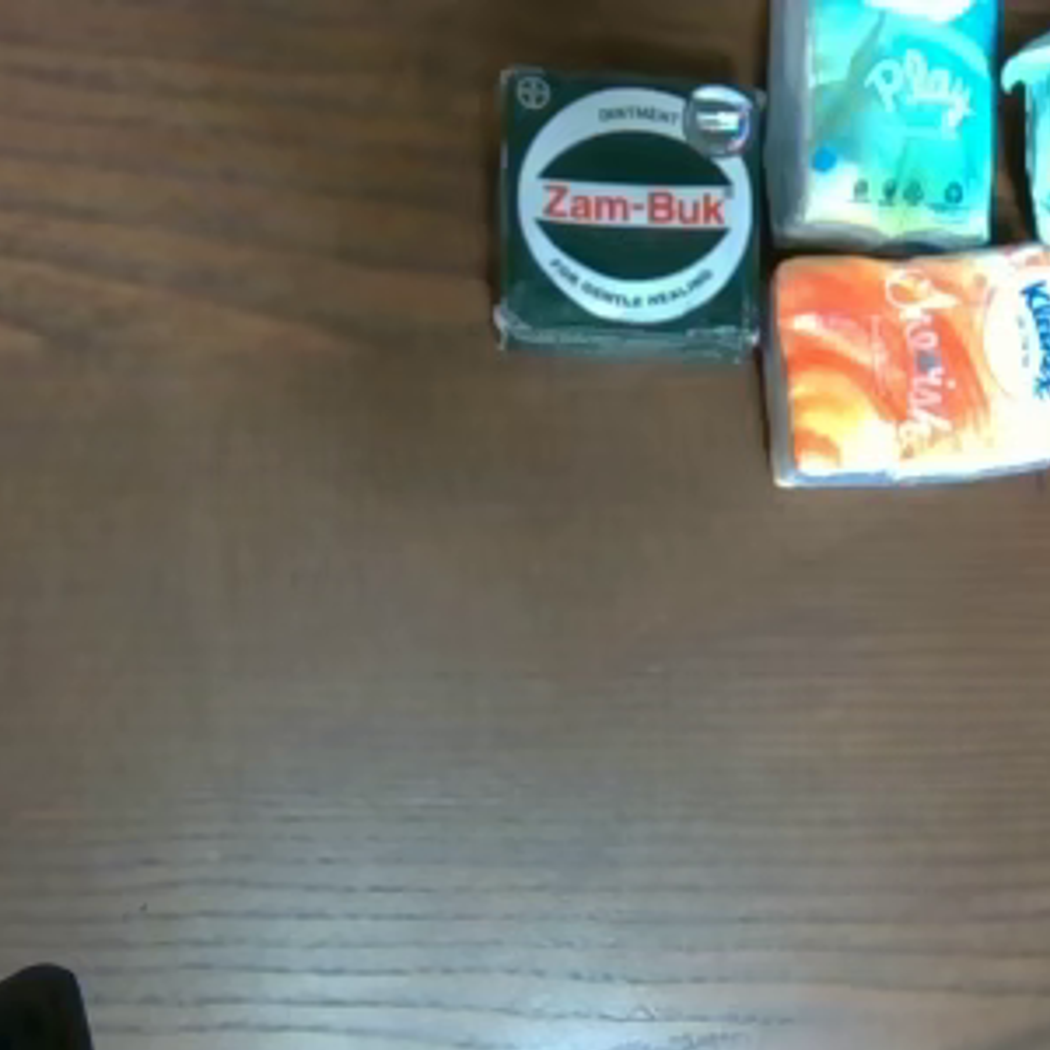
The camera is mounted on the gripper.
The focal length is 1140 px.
Prompt: Camera-to-black ointment box range?
1) 1.71 metres
2) 0.50 metres
3) 0.27 metres
4) 0.92 metres
Response: 3

Prompt: Camera-to-teal tissue pack at column 880, row 75 range?
1) 0.06 metres
2) 0.03 metres
3) 0.27 metres
4) 0.13 metres
Response: 3

Prompt: Measure the width of the black ointment box from the image.
1) 0.30 metres
2) 0.06 metres
3) 0.65 metres
4) 0.13 metres
Response: 2

Prompt: If I drew a straight line from the teal tissue pack at column 880, row 75 to the black ointment box at column 631, row 215, how long would it be?
1) 0.07 metres
2) 0.03 metres
3) 0.11 metres
4) 0.04 metres
Response: 1

